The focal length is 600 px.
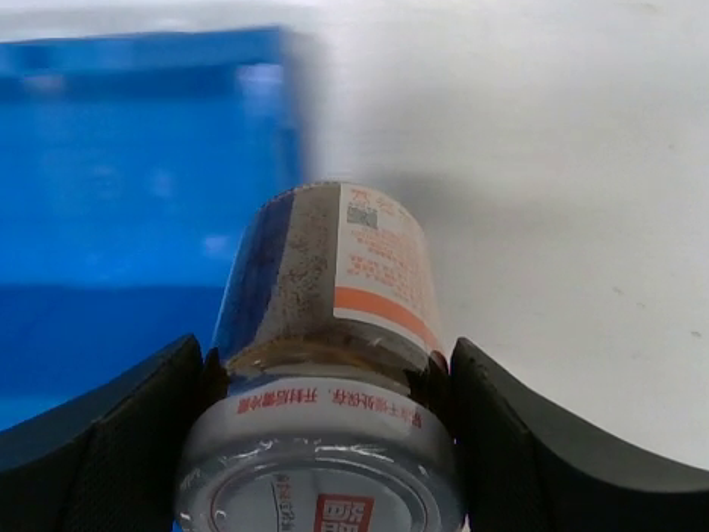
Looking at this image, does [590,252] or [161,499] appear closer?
[161,499]

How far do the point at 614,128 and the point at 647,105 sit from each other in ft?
0.06

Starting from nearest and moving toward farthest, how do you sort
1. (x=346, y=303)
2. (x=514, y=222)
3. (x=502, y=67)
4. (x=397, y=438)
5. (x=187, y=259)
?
(x=397, y=438) → (x=346, y=303) → (x=502, y=67) → (x=514, y=222) → (x=187, y=259)

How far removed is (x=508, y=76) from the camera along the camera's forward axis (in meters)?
0.28

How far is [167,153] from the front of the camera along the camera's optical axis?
1.026 feet

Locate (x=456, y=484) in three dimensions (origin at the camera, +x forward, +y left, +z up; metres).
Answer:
(0.113, -0.020, -0.042)

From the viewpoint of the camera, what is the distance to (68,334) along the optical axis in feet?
0.99

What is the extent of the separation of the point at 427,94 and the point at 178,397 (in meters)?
0.21

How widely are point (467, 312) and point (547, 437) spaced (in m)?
0.25

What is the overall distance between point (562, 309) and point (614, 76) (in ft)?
0.40

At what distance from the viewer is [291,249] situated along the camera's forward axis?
0.471 feet

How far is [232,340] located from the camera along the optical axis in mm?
128

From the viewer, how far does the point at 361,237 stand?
0.15 m

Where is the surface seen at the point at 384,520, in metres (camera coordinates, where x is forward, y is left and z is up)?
(0.115, -0.006, -0.050)

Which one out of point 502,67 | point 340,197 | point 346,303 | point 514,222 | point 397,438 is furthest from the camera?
point 514,222

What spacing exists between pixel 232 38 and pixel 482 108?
0.13 m

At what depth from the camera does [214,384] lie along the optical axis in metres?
0.12

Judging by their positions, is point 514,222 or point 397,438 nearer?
point 397,438

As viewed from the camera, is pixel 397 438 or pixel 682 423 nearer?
pixel 397 438

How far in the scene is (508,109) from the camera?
0.947ft

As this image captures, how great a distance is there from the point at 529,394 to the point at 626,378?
272mm

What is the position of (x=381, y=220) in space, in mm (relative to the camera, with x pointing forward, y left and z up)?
(156, -7, 12)

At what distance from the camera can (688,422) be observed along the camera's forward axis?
13.65 inches
